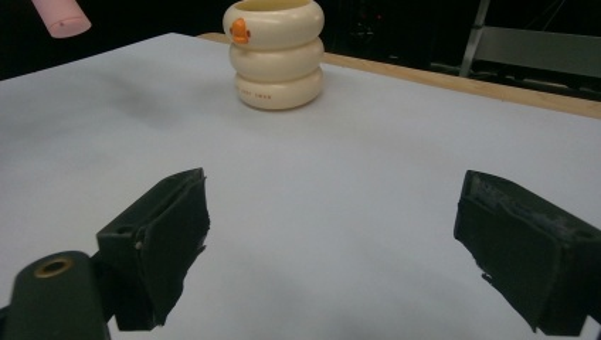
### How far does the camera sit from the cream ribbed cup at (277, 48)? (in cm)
29.4 cm

